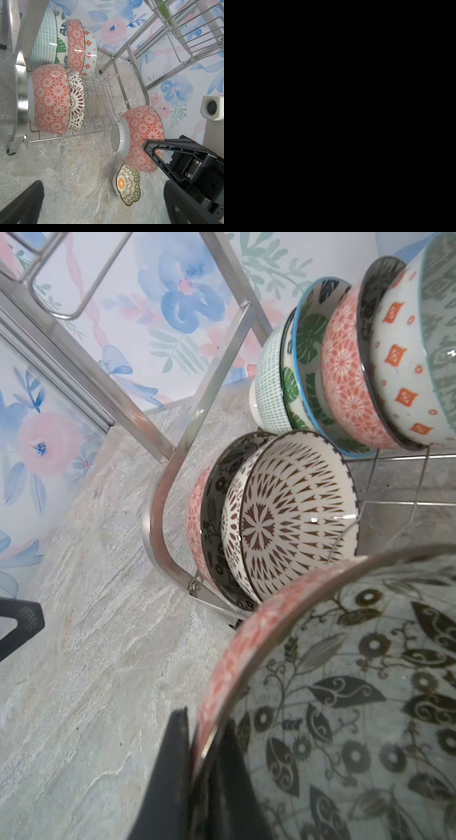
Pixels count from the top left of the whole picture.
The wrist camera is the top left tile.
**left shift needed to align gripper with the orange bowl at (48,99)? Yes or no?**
Yes

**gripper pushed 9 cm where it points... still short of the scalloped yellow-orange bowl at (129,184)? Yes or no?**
Yes

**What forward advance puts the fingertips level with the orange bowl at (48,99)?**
10.1 cm from the fingertips.

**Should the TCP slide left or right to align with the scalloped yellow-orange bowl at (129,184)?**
Confirmed: right.

